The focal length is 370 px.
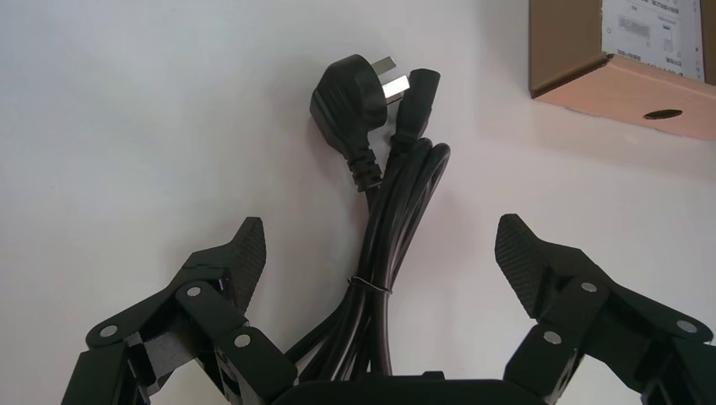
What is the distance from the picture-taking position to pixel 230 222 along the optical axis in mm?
159

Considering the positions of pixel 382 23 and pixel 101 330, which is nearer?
pixel 101 330

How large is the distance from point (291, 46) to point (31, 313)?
0.496 ft

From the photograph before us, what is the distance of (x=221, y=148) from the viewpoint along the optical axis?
16.1 cm

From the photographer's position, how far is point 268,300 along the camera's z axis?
0.162m

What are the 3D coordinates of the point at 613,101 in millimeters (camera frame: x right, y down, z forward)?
(153, -64, 221)

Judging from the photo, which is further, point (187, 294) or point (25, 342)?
point (25, 342)

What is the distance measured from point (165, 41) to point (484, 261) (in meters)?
0.188

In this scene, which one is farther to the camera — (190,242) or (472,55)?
(472,55)

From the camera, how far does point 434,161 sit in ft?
0.523

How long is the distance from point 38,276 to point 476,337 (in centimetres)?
19.5

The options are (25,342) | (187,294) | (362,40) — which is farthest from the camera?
(362,40)

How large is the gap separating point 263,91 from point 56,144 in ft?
0.272

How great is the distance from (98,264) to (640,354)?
0.582 ft

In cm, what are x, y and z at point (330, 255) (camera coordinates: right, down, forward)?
(-1.4, 2.3, 17.4)

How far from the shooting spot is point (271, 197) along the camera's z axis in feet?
0.548

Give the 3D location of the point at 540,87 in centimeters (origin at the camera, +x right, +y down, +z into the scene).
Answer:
(10.8, -7.1, 21.9)

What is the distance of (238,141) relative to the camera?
0.164 meters

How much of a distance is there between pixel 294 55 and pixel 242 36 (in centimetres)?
2.5

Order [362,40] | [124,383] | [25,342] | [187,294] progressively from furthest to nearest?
[362,40], [25,342], [187,294], [124,383]

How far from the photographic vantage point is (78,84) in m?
0.144

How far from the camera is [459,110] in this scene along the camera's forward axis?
208 mm

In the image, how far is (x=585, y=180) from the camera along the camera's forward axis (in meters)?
0.236
